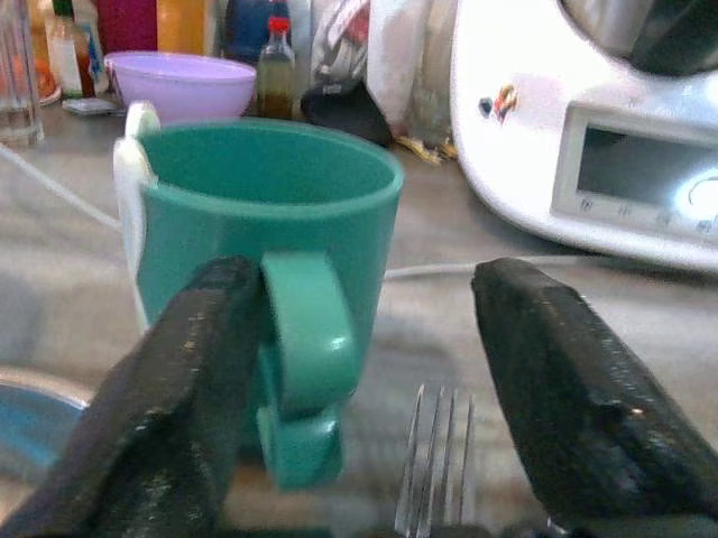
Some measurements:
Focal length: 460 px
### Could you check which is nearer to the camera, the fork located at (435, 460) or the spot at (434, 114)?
The fork located at (435, 460), I think.

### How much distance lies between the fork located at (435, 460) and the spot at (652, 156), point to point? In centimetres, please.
Roughly 25.3 cm.

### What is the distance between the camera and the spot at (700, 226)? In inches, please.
11.0 in or so.

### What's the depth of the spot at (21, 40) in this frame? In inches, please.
I'd estimate 13.5 in.

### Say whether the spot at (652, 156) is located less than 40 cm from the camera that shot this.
yes

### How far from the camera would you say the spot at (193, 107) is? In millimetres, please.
Approximately 419 mm.

